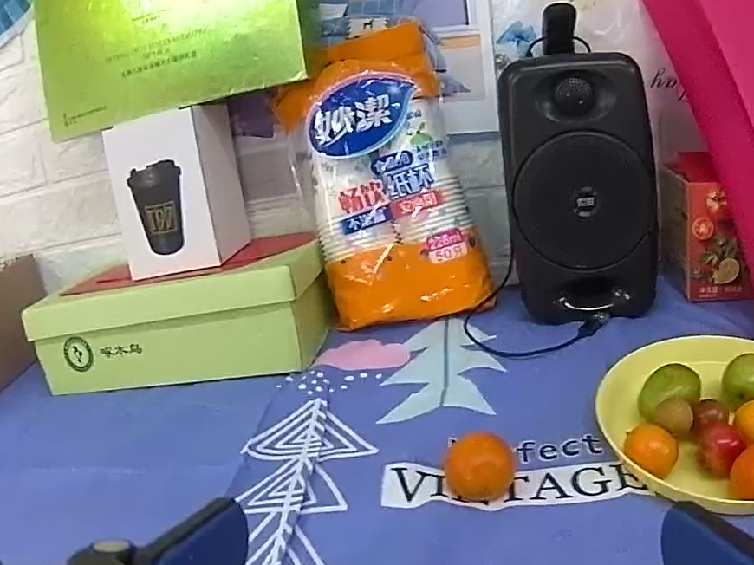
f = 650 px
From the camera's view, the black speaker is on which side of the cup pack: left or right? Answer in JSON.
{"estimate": "right"}
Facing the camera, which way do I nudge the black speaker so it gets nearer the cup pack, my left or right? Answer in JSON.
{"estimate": "right"}
